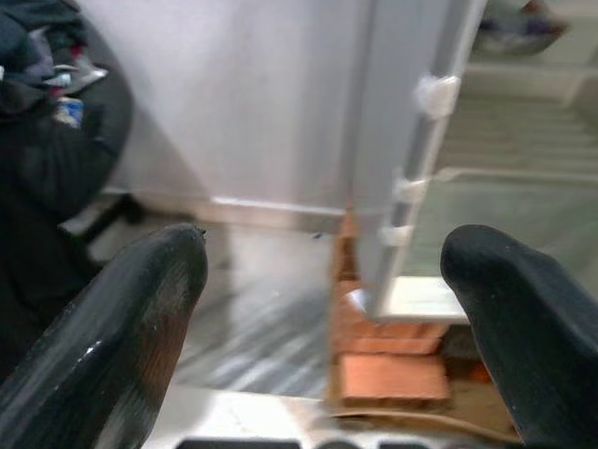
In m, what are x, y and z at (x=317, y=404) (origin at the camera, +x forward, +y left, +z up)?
(0.793, -0.037, -0.372)

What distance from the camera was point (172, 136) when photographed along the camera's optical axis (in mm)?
962

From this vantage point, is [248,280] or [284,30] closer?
[284,30]

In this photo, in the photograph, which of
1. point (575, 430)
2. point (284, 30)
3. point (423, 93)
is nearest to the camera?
point (575, 430)

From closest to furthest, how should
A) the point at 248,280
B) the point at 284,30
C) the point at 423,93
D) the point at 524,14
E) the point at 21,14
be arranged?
the point at 423,93
the point at 524,14
the point at 21,14
the point at 284,30
the point at 248,280

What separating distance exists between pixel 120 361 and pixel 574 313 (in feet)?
0.238

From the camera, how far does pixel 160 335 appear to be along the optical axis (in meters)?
0.073

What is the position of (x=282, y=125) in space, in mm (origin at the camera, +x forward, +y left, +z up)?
(917, 39, 236)

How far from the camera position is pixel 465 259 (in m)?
0.091

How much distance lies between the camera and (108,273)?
70mm

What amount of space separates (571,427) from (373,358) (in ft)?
2.572

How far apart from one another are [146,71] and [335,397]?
814 mm

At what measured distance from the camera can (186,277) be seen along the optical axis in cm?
8.7

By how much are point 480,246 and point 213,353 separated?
0.855m

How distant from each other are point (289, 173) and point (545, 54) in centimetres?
62.6

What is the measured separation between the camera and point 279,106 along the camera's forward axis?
89.0cm

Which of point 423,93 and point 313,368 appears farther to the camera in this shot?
point 313,368

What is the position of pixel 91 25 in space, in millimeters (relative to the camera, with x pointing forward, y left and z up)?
(809, 438, 421)

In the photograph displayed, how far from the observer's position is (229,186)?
1.053 meters

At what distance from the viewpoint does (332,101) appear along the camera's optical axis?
0.871m

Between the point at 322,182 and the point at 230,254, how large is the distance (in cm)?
31.6

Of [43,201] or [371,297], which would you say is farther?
[371,297]

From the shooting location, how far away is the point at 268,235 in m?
1.107
